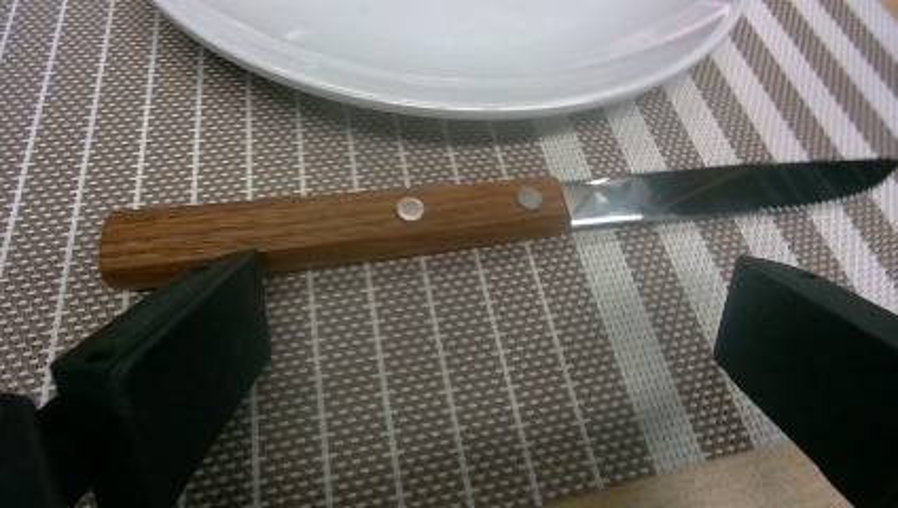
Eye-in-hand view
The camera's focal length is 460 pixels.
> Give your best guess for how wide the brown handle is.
1.4 cm.
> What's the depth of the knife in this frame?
9.5 cm.
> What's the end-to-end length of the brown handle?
9.6 cm.
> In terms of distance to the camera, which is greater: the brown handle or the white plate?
The white plate.
